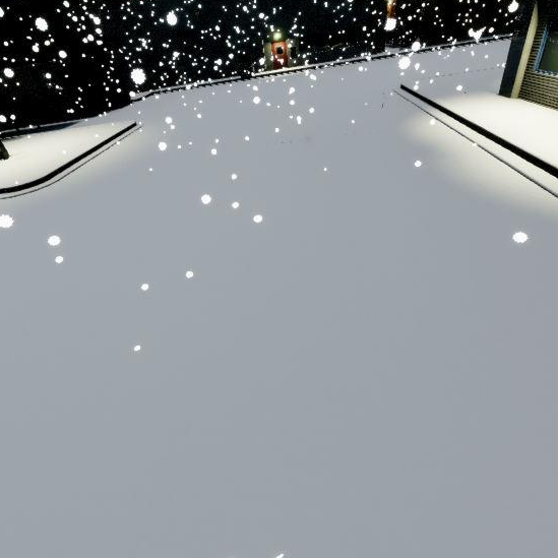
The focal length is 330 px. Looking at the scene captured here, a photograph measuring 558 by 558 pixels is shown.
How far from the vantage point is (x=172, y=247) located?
7.02 meters

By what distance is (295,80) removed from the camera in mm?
26068

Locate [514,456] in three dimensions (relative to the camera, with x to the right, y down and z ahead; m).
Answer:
(2.18, 1.64, 3.19)

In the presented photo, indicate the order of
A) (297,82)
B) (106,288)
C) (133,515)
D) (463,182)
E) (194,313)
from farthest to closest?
(297,82), (463,182), (106,288), (194,313), (133,515)

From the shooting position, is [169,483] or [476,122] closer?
[169,483]

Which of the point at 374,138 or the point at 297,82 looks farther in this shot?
the point at 297,82

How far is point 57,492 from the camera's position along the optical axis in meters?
3.34

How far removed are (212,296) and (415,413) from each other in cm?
341

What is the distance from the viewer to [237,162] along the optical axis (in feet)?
36.6

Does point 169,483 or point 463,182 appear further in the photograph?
point 463,182

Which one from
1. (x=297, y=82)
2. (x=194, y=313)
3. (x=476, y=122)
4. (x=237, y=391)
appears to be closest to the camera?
(x=237, y=391)

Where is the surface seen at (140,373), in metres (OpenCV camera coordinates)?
(-1.89, 1.27, 4.40)

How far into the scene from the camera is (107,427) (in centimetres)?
384

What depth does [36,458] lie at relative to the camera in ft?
11.9

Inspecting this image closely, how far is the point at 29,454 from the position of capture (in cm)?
369

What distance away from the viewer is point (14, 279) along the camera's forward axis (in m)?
6.78

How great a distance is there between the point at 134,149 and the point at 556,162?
1512cm

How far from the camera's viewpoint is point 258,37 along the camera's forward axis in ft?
101

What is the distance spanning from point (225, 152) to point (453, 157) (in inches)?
306

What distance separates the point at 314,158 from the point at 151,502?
32.2 ft

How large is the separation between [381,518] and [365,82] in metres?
23.6

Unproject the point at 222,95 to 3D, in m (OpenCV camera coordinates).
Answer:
(-4.60, -14.76, 25.24)

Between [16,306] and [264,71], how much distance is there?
114 feet
